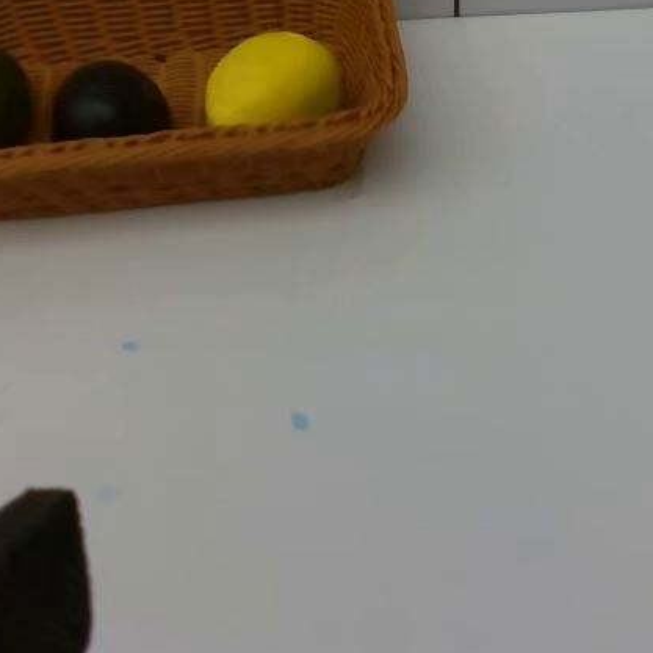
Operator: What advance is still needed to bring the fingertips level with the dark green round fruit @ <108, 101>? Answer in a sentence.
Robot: I'd say 41.1 centimetres.
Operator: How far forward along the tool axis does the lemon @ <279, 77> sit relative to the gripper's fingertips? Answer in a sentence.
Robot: I'd say 42.3 centimetres.
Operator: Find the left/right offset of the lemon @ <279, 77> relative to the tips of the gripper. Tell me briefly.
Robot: For the lemon @ <279, 77>: 7.7 centimetres to the left.
